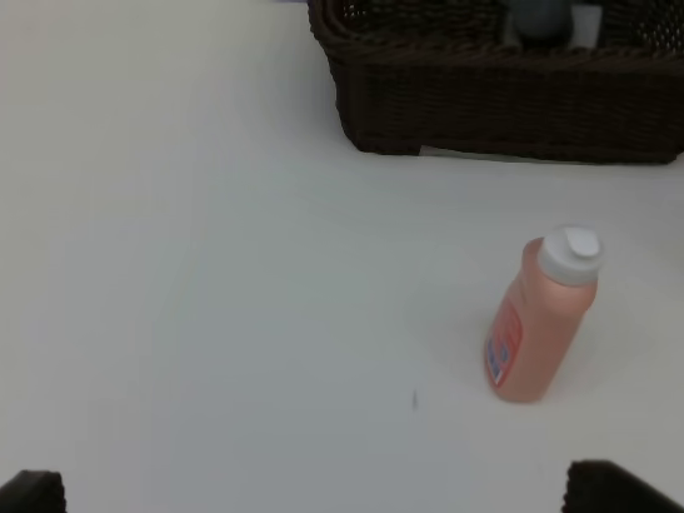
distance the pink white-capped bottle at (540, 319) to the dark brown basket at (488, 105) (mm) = 185
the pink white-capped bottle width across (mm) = 39
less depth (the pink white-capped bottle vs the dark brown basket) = pink white-capped bottle
